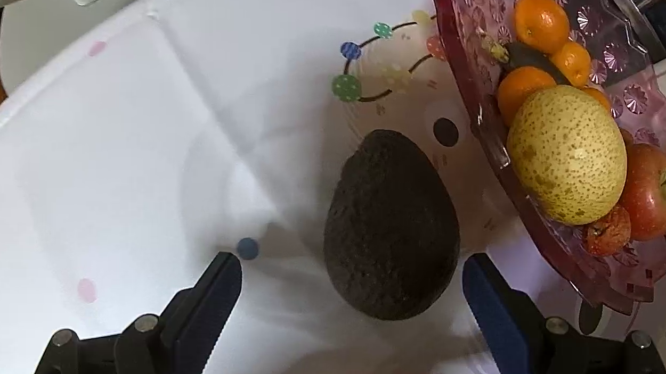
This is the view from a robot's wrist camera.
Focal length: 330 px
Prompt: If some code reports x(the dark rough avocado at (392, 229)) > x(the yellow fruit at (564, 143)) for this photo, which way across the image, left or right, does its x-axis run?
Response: left

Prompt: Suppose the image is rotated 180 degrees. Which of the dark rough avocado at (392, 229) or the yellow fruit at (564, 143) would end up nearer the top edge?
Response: the dark rough avocado

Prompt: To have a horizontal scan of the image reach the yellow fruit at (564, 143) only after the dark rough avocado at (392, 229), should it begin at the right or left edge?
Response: left

